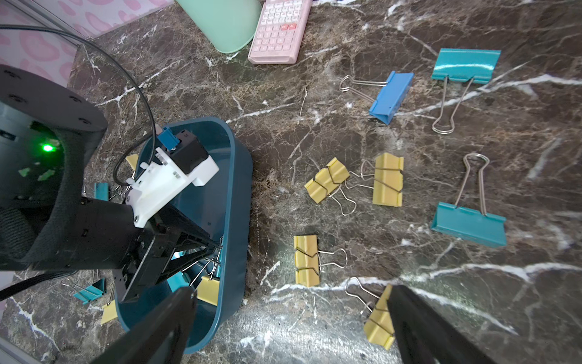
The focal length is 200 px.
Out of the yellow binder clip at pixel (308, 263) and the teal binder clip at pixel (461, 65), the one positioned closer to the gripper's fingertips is the yellow binder clip.
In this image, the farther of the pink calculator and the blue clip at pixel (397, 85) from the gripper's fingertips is the pink calculator.
